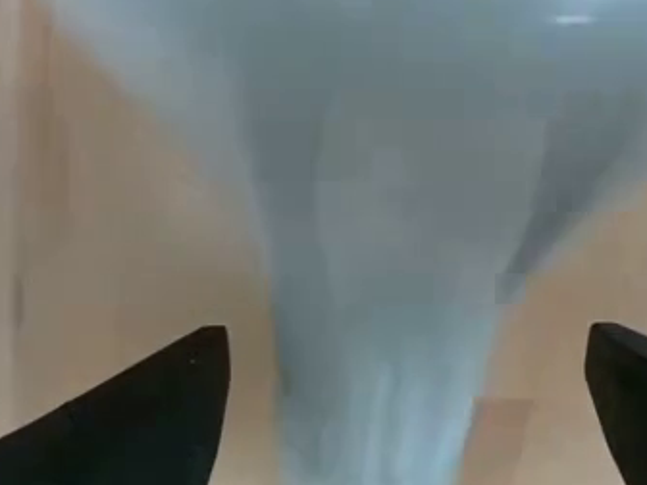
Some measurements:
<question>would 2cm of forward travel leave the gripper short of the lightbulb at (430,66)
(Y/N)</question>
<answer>Y.</answer>
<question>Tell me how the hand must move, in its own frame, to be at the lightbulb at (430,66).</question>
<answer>Right: 0.3cm / up: 4.5cm / forward: 4.5cm.</answer>
